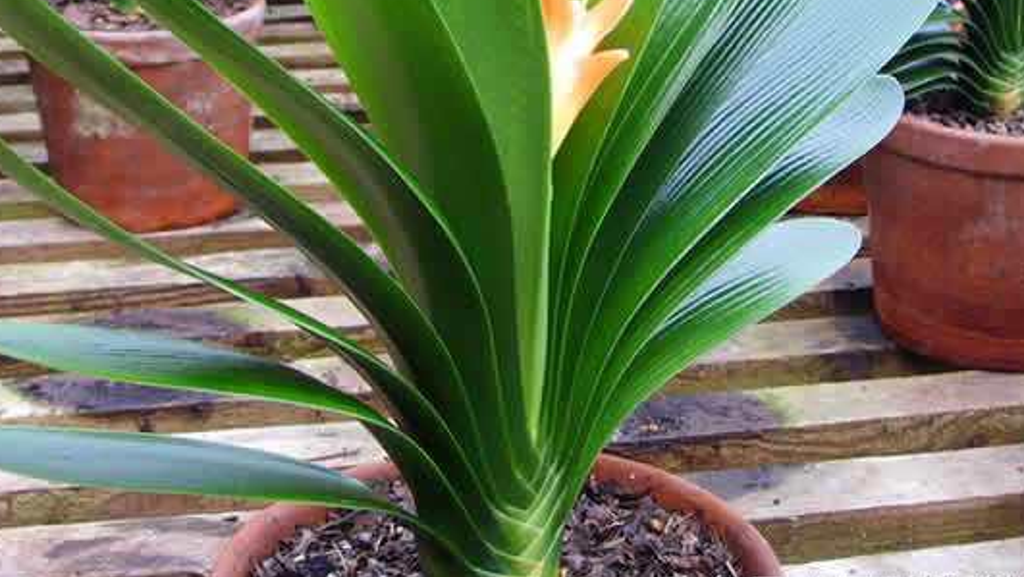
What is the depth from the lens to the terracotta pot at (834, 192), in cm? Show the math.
Opposite edges: (794, 208), (867, 208)
Actual size across the view: about 7.0 cm
Apparent size = 867 - 794 = 73 px
Focal length: about 1490 px
Depth = focal length * actual size / apparent size = 1490 * 7.0 / 73 = 142.9 cm
